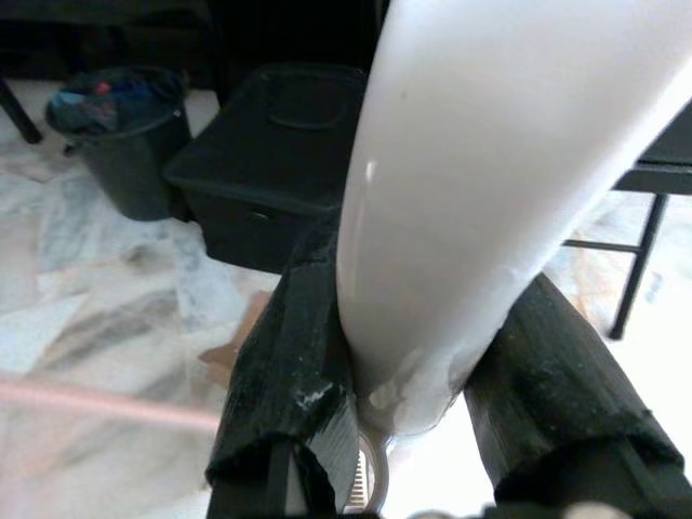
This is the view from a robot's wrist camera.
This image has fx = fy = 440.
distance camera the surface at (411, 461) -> 28.1 inches.
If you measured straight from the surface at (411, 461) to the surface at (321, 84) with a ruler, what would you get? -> 31.4 inches.
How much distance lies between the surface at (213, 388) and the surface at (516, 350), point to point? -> 32.9 inches.
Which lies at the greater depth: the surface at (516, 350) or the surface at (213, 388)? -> The surface at (213, 388).
